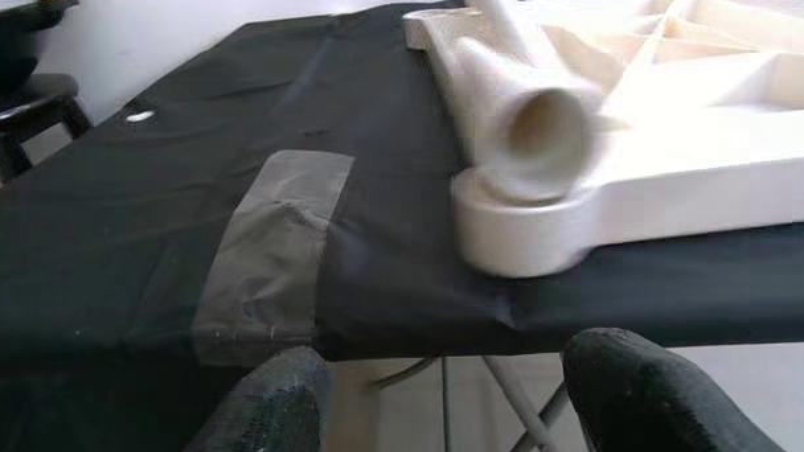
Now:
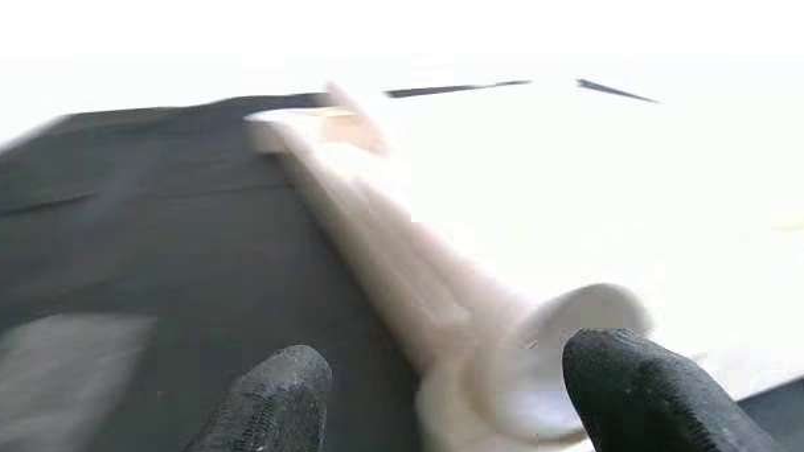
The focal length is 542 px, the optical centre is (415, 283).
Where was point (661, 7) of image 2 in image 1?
out of view
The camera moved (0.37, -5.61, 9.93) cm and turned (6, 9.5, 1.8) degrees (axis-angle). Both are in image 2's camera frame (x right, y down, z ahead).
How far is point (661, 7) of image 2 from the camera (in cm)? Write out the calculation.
In image 1: out of view, so can't triangulate
Depth ≈ 84.1 cm
